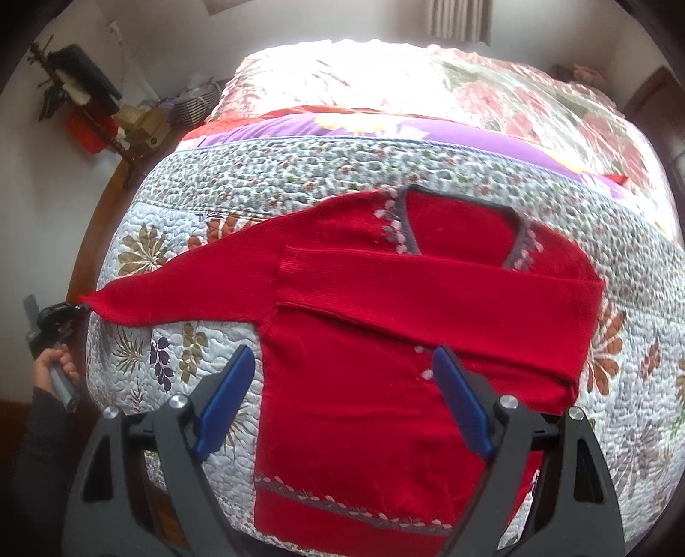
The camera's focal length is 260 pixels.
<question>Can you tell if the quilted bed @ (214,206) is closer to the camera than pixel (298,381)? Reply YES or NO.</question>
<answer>NO</answer>
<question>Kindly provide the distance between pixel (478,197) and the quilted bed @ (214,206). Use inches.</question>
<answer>16.4 inches</answer>
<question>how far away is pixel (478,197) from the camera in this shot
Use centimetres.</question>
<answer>30.3 centimetres</answer>
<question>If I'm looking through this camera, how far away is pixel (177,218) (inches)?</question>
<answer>16.3 inches</answer>
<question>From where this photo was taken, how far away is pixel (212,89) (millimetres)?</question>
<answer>1594 millimetres</answer>
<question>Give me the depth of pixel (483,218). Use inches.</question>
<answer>11.8 inches</answer>
